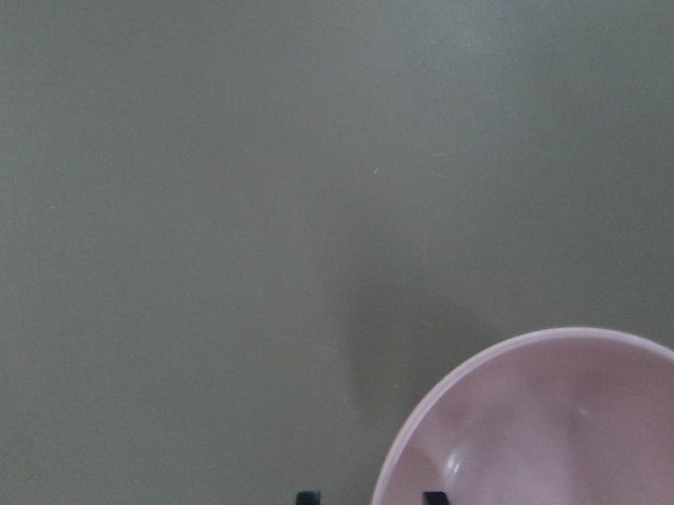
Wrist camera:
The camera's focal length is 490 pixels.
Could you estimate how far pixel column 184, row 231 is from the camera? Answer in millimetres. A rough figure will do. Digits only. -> 209
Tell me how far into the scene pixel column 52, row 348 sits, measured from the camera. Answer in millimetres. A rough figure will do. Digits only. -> 196
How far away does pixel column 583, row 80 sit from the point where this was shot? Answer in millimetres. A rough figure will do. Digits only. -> 235
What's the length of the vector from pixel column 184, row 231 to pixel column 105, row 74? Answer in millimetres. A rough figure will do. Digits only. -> 83
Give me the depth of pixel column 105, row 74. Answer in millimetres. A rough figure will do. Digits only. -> 221
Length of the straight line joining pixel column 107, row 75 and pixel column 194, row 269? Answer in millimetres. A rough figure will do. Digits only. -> 99
